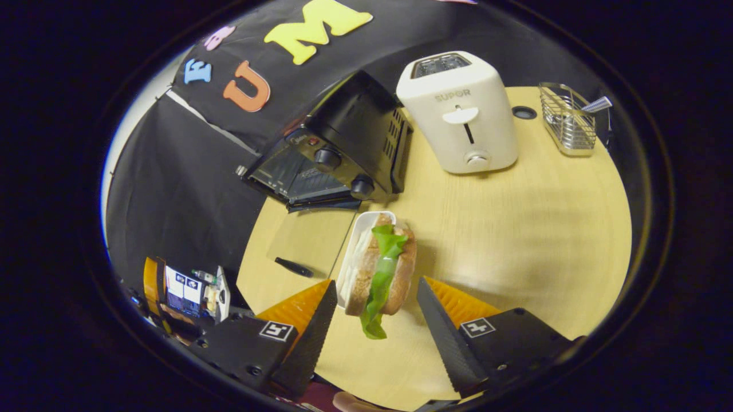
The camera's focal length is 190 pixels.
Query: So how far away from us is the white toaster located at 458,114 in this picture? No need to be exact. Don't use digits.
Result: six inches
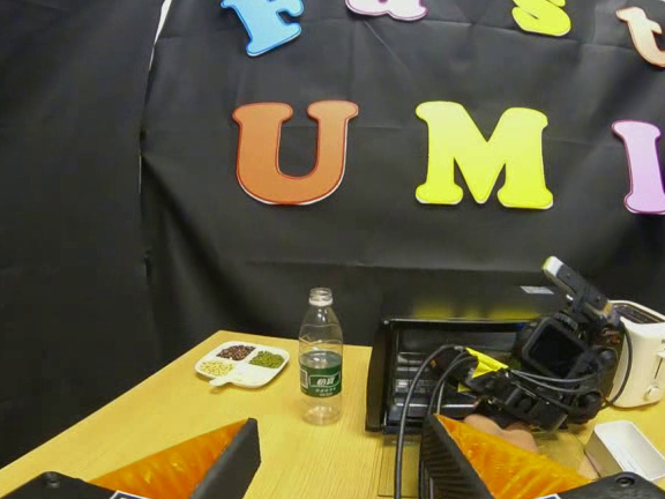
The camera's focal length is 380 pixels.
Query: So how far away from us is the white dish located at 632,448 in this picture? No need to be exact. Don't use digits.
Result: eleven inches
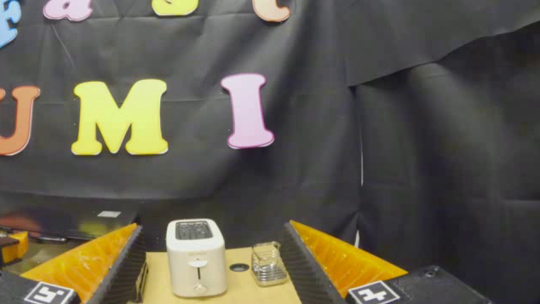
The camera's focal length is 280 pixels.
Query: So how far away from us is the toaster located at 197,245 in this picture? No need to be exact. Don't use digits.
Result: twenty-three inches
